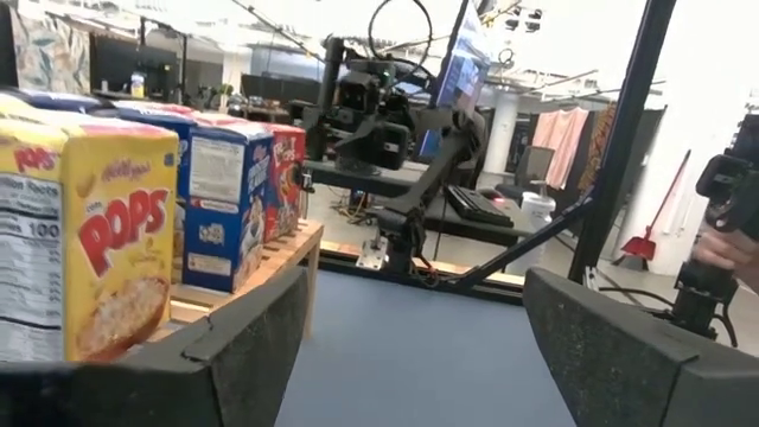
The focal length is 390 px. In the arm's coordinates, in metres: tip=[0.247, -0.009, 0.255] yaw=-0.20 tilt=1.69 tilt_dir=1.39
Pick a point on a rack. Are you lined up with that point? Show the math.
Rack: at (286, 254)
Where the gripper would land if lowered straight down: below the picture
Offset right in the picture ≈ -0.093 m
Offset up in the picture ≈ 0.271 m
Picture right, in the arm's axes = (cos(yaw), sin(yaw)) = (cos(-0.20), sin(-0.20)) = (0.980, -0.199)
Picture up, in the arm's axes = (-sin(yaw), cos(yaw)) = (0.199, 0.980)
Move = offset right × picture right + offset up × picture up = -0.093 × (0.980, -0.199) + 0.271 × (0.199, 0.980) = (-0.037, 0.284) m
Target = tip + move = (0.247, -0.009) + (-0.037, 0.284) = (0.210, 0.275) m
Distance to move = √((-0.037)² + 0.284²) = 0.286 m
Lined up (within 0.02 m)? 0.286 ≥ 0.02, so no
